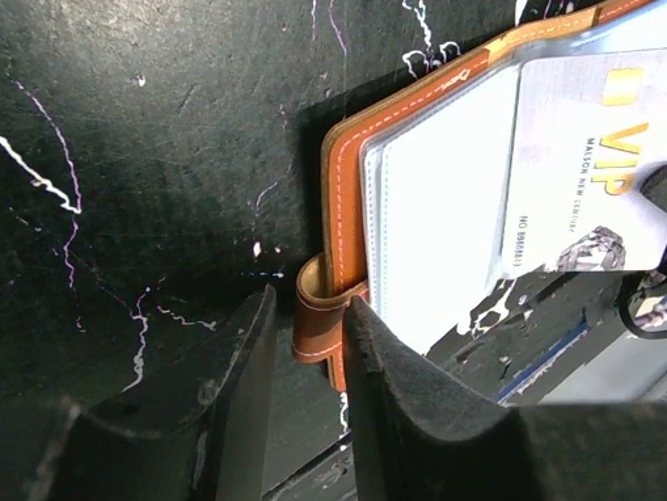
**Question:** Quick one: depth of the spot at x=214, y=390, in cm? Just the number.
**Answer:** 8.2

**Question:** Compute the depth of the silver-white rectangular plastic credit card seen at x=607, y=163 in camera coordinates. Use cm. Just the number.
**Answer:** 17.3

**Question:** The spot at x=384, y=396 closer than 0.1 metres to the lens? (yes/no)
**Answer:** yes

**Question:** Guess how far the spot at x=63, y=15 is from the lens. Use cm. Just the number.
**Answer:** 8.3

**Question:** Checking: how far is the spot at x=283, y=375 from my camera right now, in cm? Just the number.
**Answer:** 17.5

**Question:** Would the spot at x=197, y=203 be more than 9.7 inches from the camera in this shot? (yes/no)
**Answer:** no

